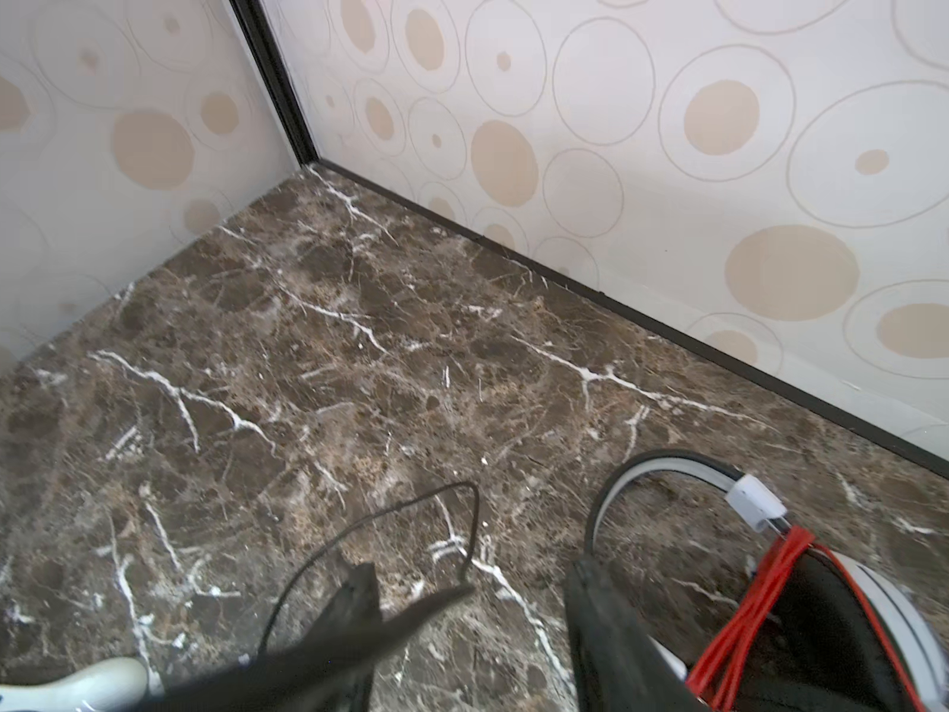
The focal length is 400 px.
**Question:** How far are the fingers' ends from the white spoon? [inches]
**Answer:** around 16.1 inches

